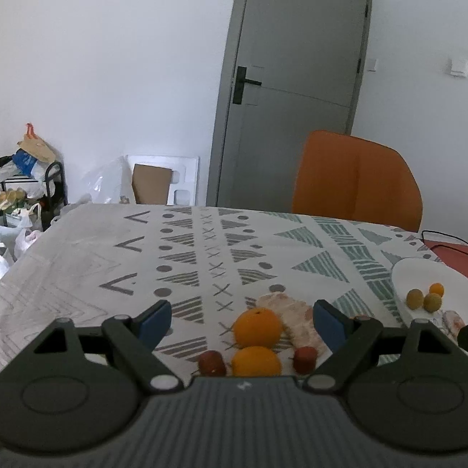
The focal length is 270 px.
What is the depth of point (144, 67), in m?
1.264
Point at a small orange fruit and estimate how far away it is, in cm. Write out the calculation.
Position in the image: (257, 327)
Endpoints: (232, 327), (282, 328)
Apparent size = sqrt((282 - 232)^2 + (328 - 327)^2) = 50 px
Physical size: about 4.4 cm
Depth = focal length * physical size / apparent size = 270 * 4.4 / 50 = 23.8 cm
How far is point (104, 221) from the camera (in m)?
0.391
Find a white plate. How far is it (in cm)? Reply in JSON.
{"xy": [465, 298], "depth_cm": 30.2}
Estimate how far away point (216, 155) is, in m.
1.597
